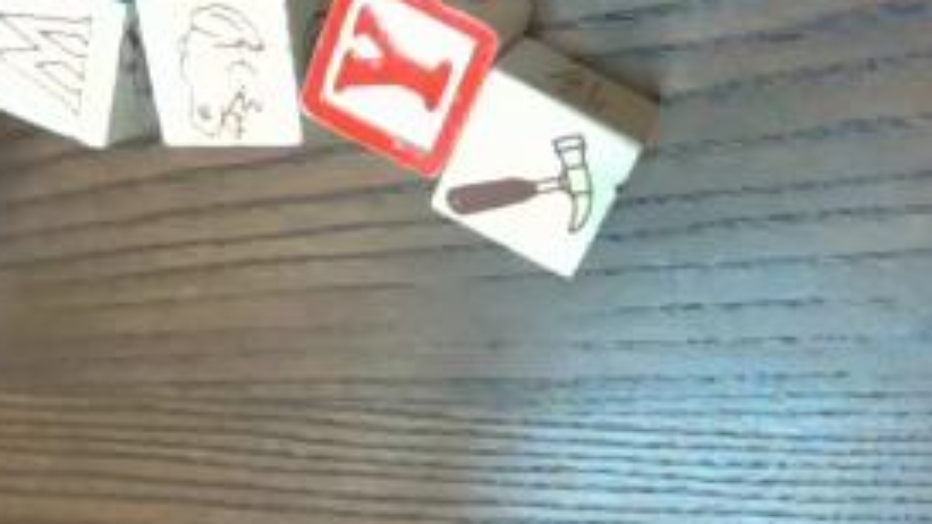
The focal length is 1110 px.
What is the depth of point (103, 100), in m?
0.216
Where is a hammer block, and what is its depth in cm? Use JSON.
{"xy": [559, 131], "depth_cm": 19.4}
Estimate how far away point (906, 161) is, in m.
0.208
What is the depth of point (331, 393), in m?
0.271
